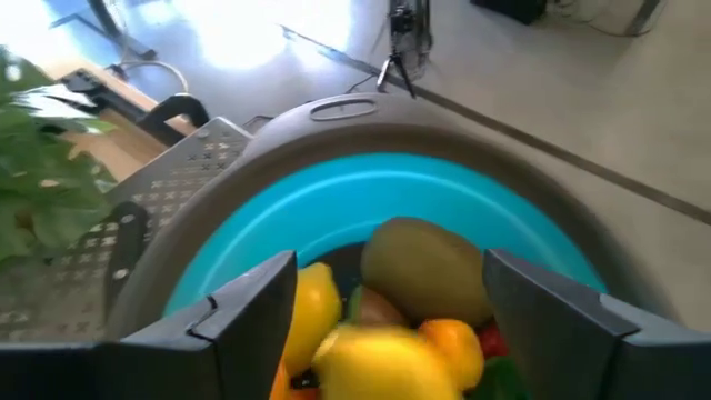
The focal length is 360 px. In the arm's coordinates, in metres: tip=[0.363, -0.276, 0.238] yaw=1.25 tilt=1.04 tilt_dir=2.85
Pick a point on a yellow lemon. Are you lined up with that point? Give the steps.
Yellow lemon: at (378, 356)
Where the gripper would land if it went straight down: (393, 331)
Offset right in the picture ≈ -0.007 m
Offset up in the picture ≈ -0.020 m
Picture right, in the arm's axes = (cos(yaw), sin(yaw)) = (cos(1.25), sin(1.25)) = (0.315, 0.949)
Picture up, in the arm's axes = (-sin(yaw), cos(yaw)) = (-0.949, 0.315)
Move = offset right × picture right + offset up × picture up = -0.007 × (0.315, 0.949) + (-0.020) × (-0.949, 0.315) = (0.017, -0.013) m
New position = tip + move = (0.363, -0.276) + (0.017, -0.013) = (0.380, -0.289) m
Length of the move = √(0.017² + (-0.013)²) = 0.021 m
Lined up (within 0.02 m)? 0.021 ≥ 0.02, so no
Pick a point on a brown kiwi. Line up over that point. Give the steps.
Brown kiwi: at (428, 267)
Where the gripper would land if it went straight down: (393, 331)
Offset right in the picture ≈ 0.017 m
Offset up in the picture ≈ 0.026 m
Picture right, in the arm's axes = (cos(yaw), sin(yaw)) = (cos(1.25), sin(1.25)) = (0.315, 0.949)
Picture up, in the arm's axes = (-sin(yaw), cos(yaw)) = (-0.949, 0.315)
Move = offset right × picture right + offset up × picture up = 0.017 × (0.315, 0.949) + 0.026 × (-0.949, 0.315) = (-0.019, 0.024) m
New position = tip + move = (0.363, -0.276) + (-0.019, 0.024) = (0.344, -0.252) m
Length of the move = √((-0.019)² + 0.024²) = 0.031 m
Already lined up (within 0.02 m)? 0.031 ≥ 0.02, so no
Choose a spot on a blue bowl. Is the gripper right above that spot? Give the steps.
Blue bowl: at (332, 211)
Where the gripper would land if it went straight down: (393, 331)
Offset right in the picture ≈ -0.030 m
Offset up in the picture ≈ 0.062 m
Picture right, in the arm's axes = (cos(yaw), sin(yaw)) = (cos(1.25), sin(1.25)) = (0.315, 0.949)
Picture up, in the arm's axes = (-sin(yaw), cos(yaw)) = (-0.949, 0.315)
Move = offset right × picture right + offset up × picture up = -0.030 × (0.315, 0.949) + 0.062 × (-0.949, 0.315) = (-0.068, -0.009) m
New position = tip + move = (0.363, -0.276) + (-0.068, -0.009) = (0.295, -0.285) m
Length of the move = √((-0.068)² + (-0.009)²) = 0.069 m
Lined up (within 0.02 m)? 0.069 ≥ 0.02, so no
